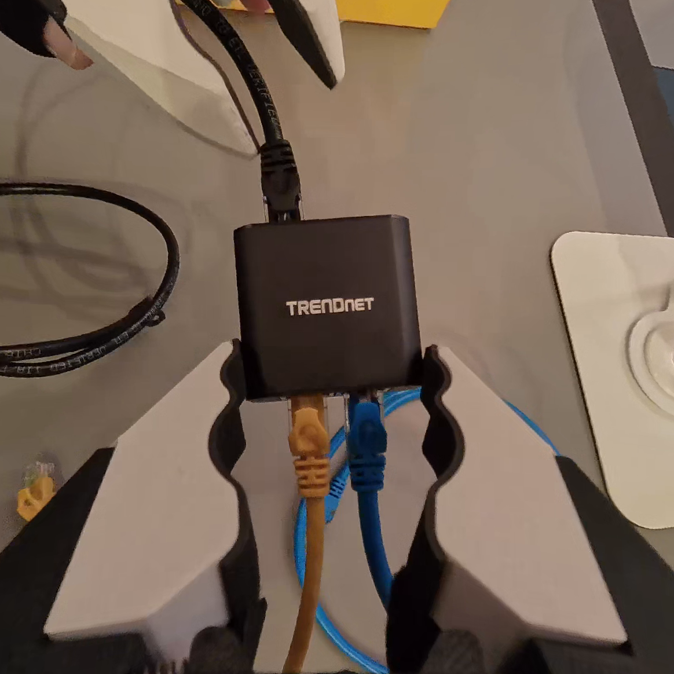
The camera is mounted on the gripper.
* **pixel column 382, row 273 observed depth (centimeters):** 13.9
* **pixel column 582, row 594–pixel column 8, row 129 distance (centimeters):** 38.3
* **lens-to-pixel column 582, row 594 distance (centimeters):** 6.2
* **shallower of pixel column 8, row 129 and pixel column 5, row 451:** pixel column 5, row 451
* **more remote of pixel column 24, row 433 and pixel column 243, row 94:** pixel column 243, row 94
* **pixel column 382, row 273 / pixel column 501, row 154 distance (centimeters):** 31.9
